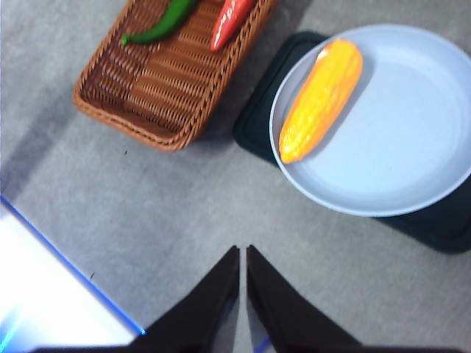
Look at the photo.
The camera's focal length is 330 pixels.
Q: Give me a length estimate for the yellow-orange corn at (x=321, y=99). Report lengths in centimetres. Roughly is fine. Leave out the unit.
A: 13
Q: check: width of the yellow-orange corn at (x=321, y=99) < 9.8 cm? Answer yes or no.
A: Yes.
